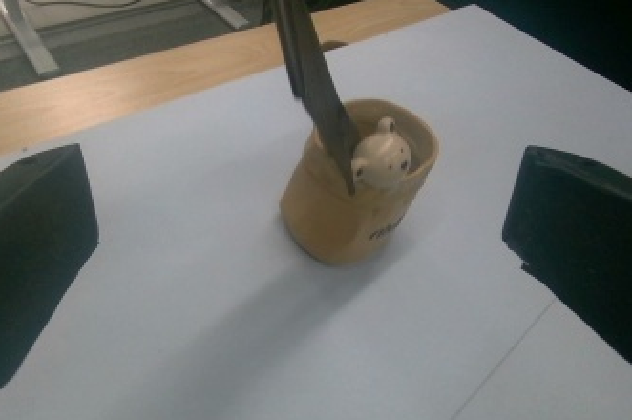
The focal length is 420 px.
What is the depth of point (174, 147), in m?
0.317
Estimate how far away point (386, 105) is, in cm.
26.0
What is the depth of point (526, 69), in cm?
48.1
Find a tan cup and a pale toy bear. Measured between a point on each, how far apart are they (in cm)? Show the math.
Tan cup: pixel (342, 224), depth ≈ 23.8 cm
Pale toy bear: pixel (380, 161), depth ≈ 19.5 cm
Gap across the image ≈ 3.4 cm
Depth gap = 23.8 - 19.5 = 4.3 cm
Straight-line distance = √(gap across the image² + depth gap²) = √(3.4² + 4.3²) = 5.5 cm
